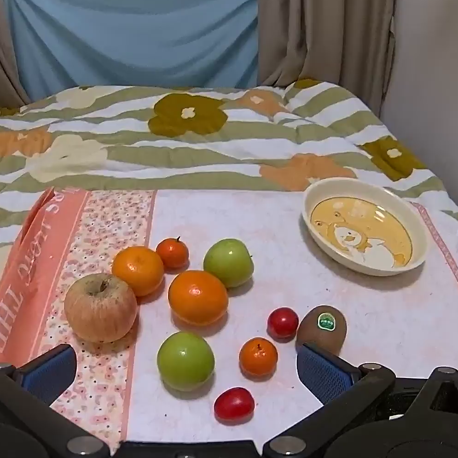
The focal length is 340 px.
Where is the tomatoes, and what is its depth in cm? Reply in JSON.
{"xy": [234, 404], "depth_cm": 28.0}
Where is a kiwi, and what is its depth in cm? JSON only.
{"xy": [321, 328], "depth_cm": 31.2}
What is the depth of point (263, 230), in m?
0.462
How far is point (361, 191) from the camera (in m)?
0.493
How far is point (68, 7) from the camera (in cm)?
115.1
